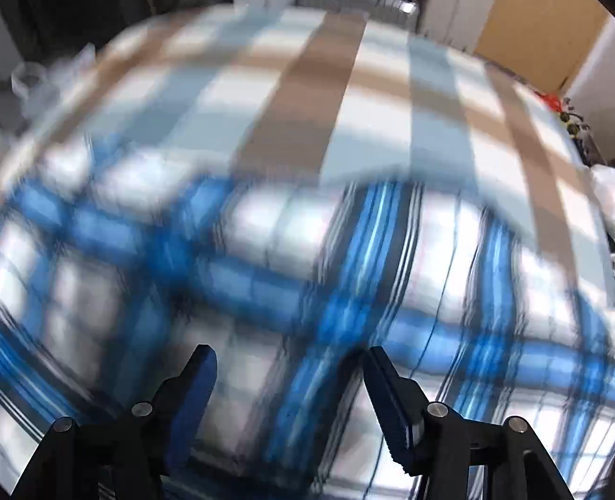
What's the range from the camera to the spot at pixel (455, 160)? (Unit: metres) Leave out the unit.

0.239

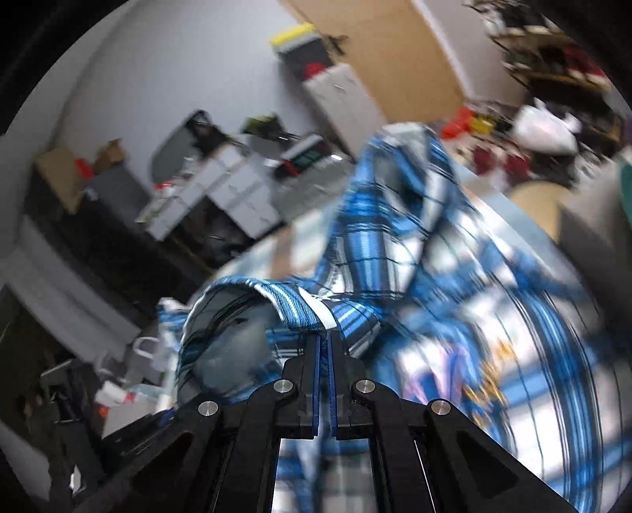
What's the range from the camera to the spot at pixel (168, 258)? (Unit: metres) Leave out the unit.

1.523

